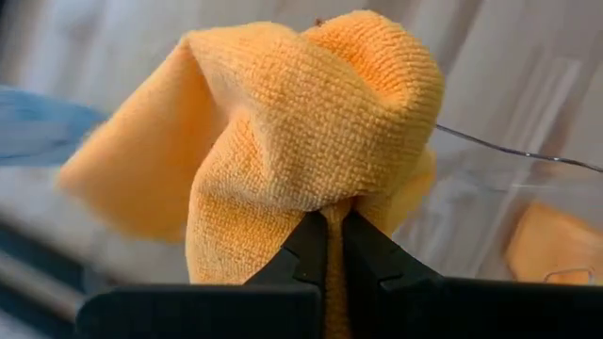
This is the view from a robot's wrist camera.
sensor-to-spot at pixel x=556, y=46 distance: 9.3 in
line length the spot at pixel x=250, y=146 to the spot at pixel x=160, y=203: 3.0 in
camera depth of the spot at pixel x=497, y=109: 9.6 in
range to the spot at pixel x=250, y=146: 3.9 in
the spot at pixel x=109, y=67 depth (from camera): 11.1 in
